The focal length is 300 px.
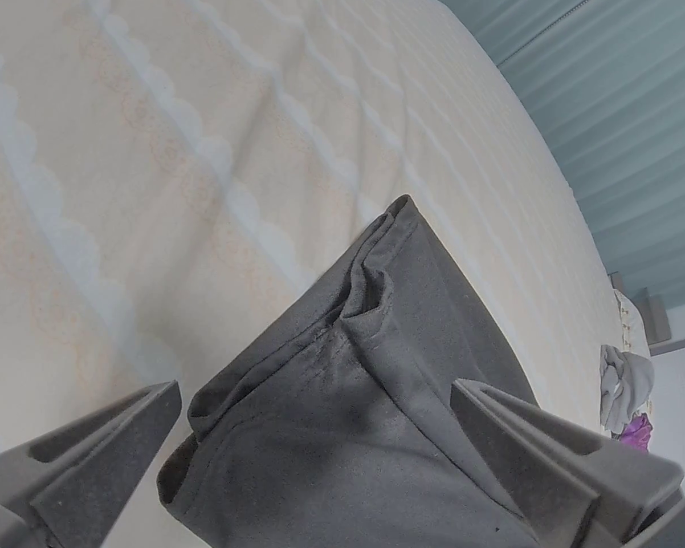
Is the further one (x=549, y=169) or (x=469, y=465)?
(x=549, y=169)

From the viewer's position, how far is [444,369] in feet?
0.636

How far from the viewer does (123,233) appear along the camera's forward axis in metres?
0.101

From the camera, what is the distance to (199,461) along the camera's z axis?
0.097 meters

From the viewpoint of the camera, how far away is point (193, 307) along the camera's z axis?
11.5cm

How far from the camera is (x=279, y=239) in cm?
14.8

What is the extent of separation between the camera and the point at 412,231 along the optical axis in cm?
21.0

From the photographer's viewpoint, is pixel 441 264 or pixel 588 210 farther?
pixel 588 210

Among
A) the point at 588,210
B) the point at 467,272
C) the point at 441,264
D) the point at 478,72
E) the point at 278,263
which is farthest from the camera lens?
the point at 588,210

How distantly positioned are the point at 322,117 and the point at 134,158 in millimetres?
131

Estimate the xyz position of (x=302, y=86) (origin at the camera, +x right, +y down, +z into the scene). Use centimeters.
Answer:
(-2.8, -13.6, 19.1)

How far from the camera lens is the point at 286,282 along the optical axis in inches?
5.73

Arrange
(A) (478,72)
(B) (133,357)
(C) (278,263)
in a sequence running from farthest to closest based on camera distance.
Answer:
(A) (478,72) > (C) (278,263) > (B) (133,357)

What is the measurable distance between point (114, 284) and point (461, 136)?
0.398m

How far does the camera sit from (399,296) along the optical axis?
18.6 cm

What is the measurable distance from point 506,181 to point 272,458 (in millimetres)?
466

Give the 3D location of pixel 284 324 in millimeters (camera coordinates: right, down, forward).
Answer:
(-27, 24, 138)

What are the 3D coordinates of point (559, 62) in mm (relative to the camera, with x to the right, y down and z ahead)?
(1022, -927, 986)

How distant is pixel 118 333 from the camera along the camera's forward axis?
9.4 cm

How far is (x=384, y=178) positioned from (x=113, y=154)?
178 millimetres

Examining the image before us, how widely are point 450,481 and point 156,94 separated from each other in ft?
0.930

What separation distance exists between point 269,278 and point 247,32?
0.191 metres

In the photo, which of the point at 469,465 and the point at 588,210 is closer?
the point at 469,465
